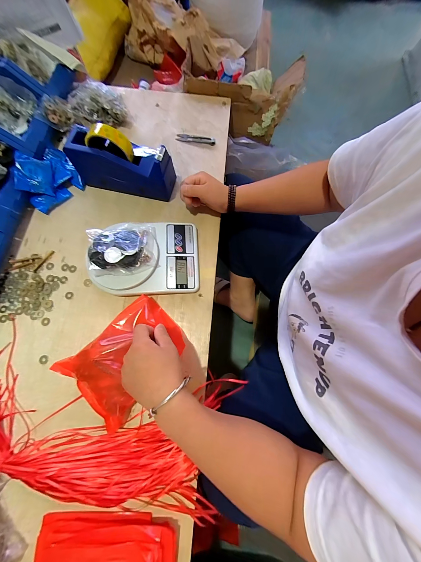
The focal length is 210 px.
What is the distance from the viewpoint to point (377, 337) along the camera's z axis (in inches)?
7.81

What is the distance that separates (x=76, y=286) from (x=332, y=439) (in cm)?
47.5

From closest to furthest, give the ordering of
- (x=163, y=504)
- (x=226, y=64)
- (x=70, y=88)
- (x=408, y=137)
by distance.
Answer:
(x=408, y=137) < (x=163, y=504) < (x=70, y=88) < (x=226, y=64)

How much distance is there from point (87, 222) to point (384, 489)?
586mm

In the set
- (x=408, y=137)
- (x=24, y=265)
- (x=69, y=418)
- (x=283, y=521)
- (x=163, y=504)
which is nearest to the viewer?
(x=408, y=137)

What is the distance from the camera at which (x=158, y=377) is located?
26.4cm

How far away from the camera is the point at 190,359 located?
387 mm

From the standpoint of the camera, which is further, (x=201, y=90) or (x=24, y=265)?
(x=201, y=90)

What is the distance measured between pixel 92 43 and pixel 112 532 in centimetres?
141.2

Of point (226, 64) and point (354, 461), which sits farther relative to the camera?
point (226, 64)

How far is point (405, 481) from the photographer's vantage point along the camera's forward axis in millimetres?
161

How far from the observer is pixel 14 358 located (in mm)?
384

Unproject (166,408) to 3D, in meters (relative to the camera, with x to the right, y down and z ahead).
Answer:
(-0.054, 0.154, 0.254)

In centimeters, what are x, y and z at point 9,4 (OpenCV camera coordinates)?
(-43.0, -59.1, 45.0)

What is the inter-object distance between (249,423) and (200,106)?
2.391 ft

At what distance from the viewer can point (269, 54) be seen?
1.049 m

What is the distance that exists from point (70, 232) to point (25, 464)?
1.358 feet

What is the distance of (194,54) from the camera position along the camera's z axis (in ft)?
2.169

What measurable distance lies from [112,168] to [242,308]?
499 millimetres

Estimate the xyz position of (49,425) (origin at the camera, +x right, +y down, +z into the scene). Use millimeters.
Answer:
(-272, 244, 355)

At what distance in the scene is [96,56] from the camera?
846mm

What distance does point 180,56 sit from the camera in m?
0.850

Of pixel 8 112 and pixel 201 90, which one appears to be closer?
pixel 8 112
